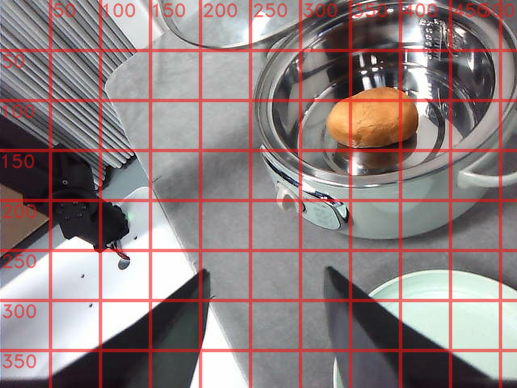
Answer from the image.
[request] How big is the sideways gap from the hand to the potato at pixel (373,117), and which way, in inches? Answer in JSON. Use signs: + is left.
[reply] {"left_in": -4.3}
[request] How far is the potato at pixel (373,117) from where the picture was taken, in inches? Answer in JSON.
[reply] {"answer_in": 14.5}
